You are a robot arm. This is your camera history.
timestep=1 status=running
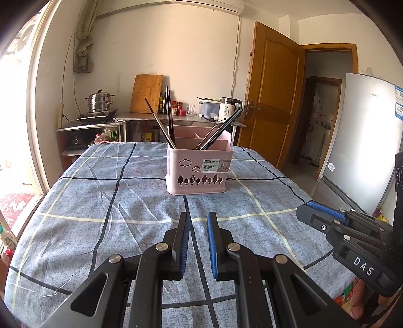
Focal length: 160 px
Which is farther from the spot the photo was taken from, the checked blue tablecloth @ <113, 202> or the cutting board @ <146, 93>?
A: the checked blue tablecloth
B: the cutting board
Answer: B
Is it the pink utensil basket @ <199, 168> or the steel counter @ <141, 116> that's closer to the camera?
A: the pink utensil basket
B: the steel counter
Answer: A
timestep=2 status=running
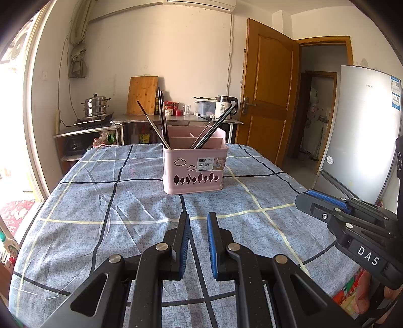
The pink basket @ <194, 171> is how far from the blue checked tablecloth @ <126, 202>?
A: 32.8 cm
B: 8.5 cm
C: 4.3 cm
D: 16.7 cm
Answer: D
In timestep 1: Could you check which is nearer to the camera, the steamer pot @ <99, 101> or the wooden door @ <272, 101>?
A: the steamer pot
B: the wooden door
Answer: A
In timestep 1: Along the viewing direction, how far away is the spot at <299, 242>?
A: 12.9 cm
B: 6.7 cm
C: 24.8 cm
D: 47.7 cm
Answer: C
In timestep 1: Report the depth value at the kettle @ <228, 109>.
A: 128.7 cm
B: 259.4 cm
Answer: A
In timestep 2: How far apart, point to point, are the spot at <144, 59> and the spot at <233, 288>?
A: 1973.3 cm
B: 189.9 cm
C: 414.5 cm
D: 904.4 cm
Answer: B
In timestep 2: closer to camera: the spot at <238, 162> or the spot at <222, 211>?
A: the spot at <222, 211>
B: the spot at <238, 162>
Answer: A
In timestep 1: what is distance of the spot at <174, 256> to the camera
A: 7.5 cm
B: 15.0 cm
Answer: A
